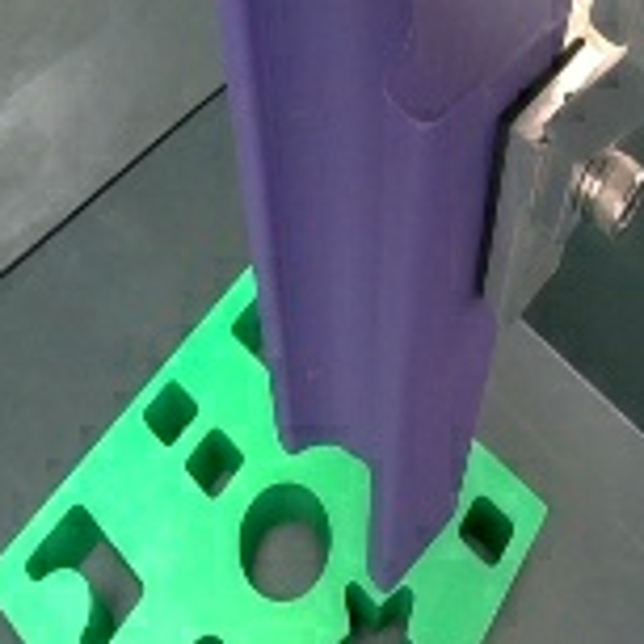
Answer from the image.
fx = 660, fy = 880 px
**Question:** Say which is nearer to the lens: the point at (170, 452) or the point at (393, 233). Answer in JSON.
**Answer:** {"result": "point at (393, 233)"}

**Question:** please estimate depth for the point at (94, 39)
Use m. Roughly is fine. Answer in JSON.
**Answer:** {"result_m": 0.55}

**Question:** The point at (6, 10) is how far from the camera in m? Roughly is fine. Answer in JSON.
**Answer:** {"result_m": 0.52}

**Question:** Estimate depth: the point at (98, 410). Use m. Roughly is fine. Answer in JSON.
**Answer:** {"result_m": 0.47}

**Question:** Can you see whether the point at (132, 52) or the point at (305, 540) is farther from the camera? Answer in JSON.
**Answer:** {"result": "point at (132, 52)"}

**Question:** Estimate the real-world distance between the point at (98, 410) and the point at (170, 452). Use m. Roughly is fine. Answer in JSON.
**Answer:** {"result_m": 0.10}

